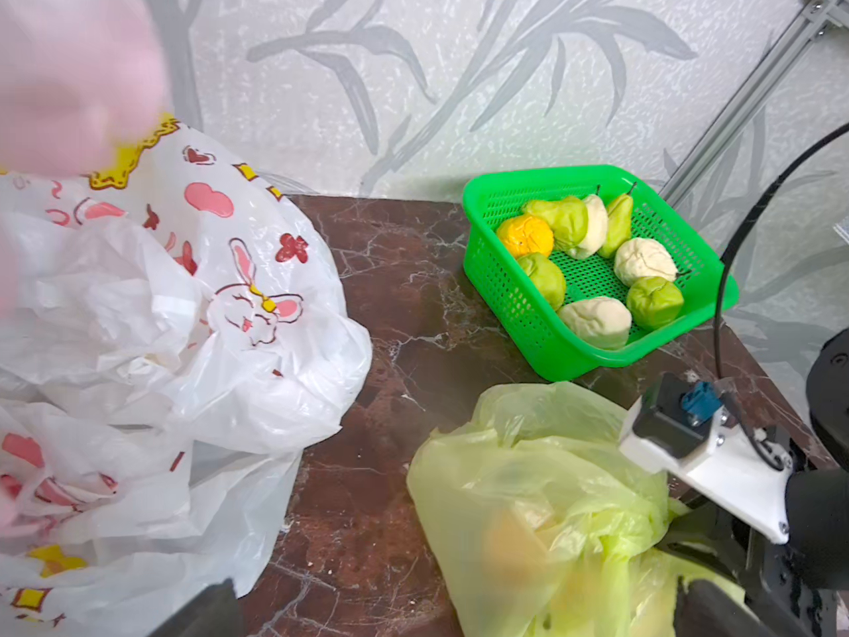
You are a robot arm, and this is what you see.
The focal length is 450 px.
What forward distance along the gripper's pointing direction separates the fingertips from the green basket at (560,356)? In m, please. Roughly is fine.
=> 0.35 meters
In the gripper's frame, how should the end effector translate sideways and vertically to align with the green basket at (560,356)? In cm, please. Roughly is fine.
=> Right by 11 centimeters; down by 13 centimeters
